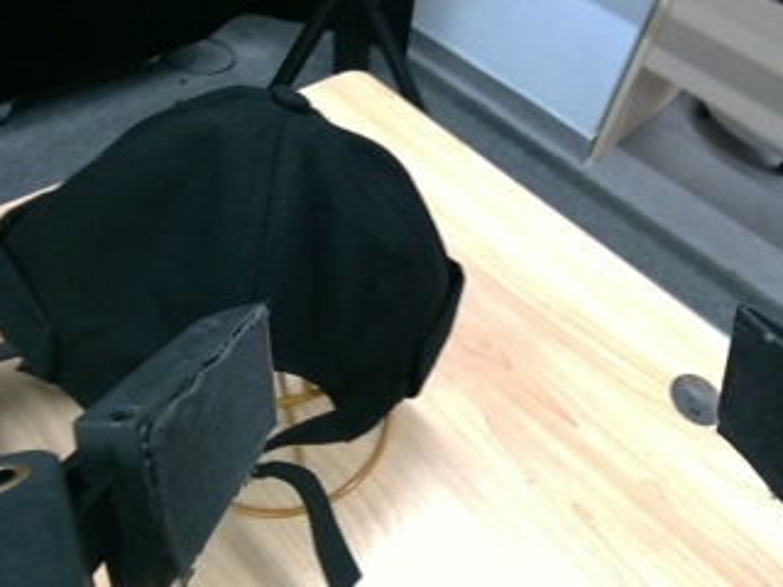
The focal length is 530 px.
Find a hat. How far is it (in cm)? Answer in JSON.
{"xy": [241, 206], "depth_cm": 18.9}
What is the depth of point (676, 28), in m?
1.27
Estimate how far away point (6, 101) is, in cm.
127.8
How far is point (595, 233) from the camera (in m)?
1.43
